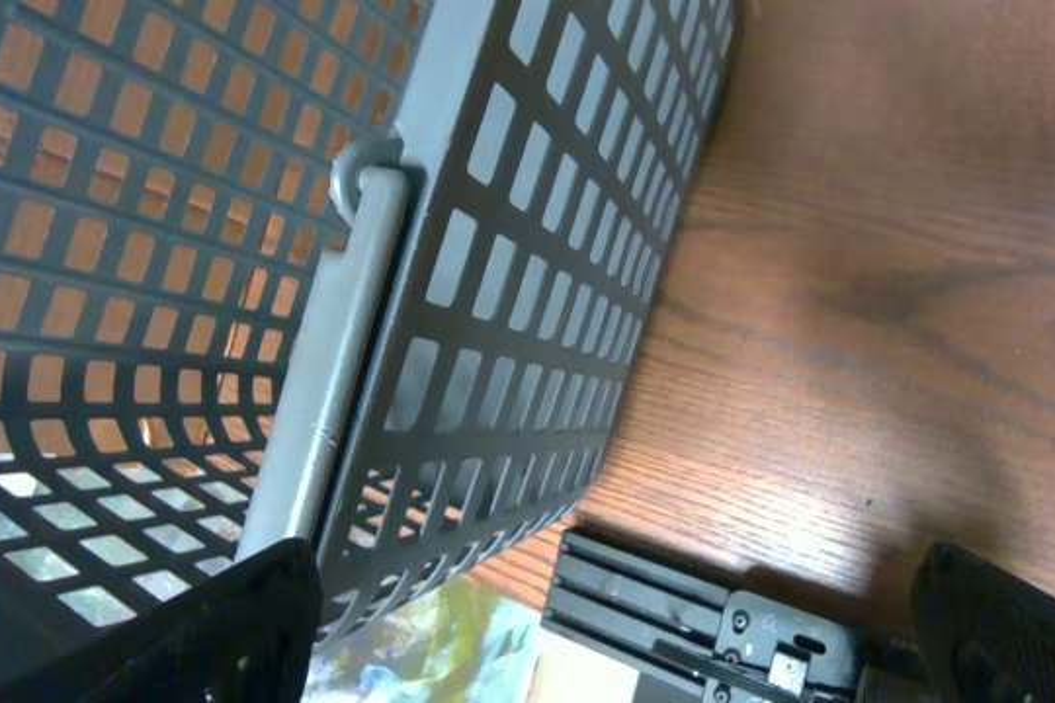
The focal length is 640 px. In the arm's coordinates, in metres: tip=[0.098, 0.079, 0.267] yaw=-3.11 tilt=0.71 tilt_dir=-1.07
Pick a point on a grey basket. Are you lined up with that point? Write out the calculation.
Grey basket: at (151, 409)
Spot straight below the gripper: (789, 493)
Error right in the image ≈ -0.292 m
Error up in the image ≈ 0.039 m
Image right, in the arm's axes = (cos(yaw), sin(yaw)) = (cos(-3.11), sin(-3.11)) = (-1.000, -0.032)
Image up, in the arm's axes = (-sin(yaw), cos(yaw)) = (0.032, -1.000)
Move = error right × image right + error up × image up = -0.292 × (-1.000, -0.032) + 0.039 × (0.032, -1.000) = (0.293, -0.030) m
New position = tip + move = (0.098, 0.079) + (0.293, -0.030) = (0.391, 0.049) m
Distance to move = √(0.293² + (-0.030)²) = 0.295 m
Lined up (within 0.02 m)? 0.295 ≥ 0.02, so no
